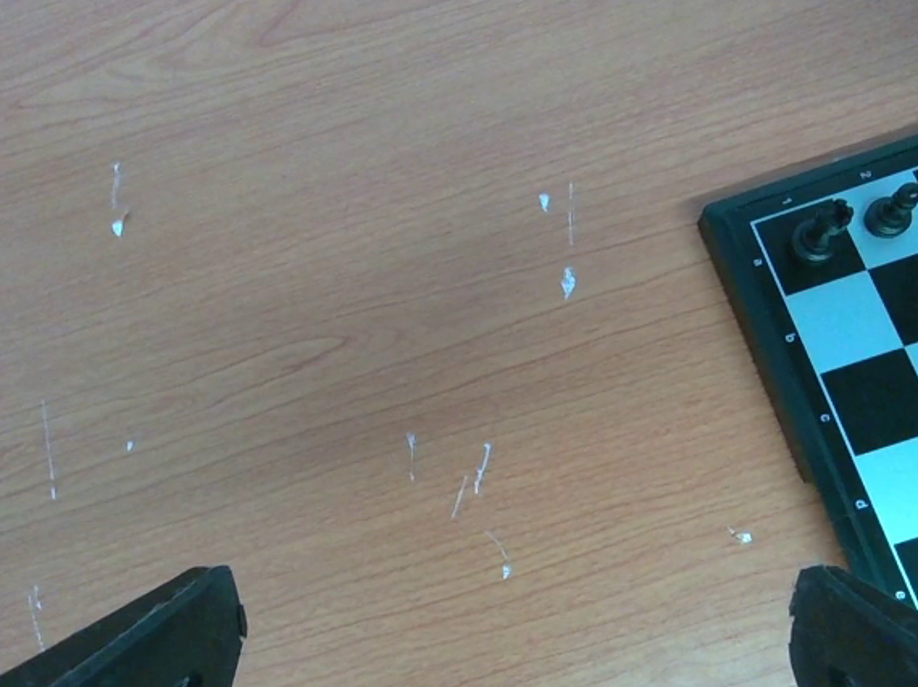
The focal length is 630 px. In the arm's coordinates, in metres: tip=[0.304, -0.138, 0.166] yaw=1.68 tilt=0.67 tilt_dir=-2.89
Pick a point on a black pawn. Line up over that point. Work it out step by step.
Black pawn: at (888, 218)
Where the gripper would land: (562, 557)
Gap right in the image ~ 0.123 m
Gap up in the image ~ 0.120 m
Image right, in the arm's axes = (cos(yaw), sin(yaw)) = (cos(1.68), sin(1.68)) = (-0.109, 0.994)
Image up, in the arm's axes = (-sin(yaw), cos(yaw)) = (-0.994, -0.109)
Move = gap right * image right + gap up * image up = 0.123 * (-0.109, 0.994) + 0.120 * (-0.994, -0.109) = (-0.133, 0.109) m
Target = tip + move = (0.304, -0.138) + (-0.133, 0.109) = (0.171, -0.029) m
Length of the move = sqrt((-0.133)**2 + 0.109**2) = 0.172 m
Already lined up (within 0.02 m)? 0.172 >= 0.02, so no
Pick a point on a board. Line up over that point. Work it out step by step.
Board: at (891, 347)
Where the gripper would land: (562, 557)
Gap right in the image ~ 0.122 m
Gap up in the image ~ 0.074 m
Image right, in the arm's axes = (cos(yaw), sin(yaw)) = (cos(1.68), sin(1.68)) = (-0.109, 0.994)
Image up, in the arm's axes = (-sin(yaw), cos(yaw)) = (-0.994, -0.109)
Move = gap right * image right + gap up * image up = 0.122 * (-0.109, 0.994) + 0.074 * (-0.994, -0.109) = (-0.087, 0.113) m
Target = tip + move = (0.304, -0.138) + (-0.087, 0.113) = (0.217, -0.025) m
Length of the move = sqrt((-0.087)**2 + 0.113**2) = 0.143 m
Already lined up (within 0.02 m)? 0.143 >= 0.02, so no
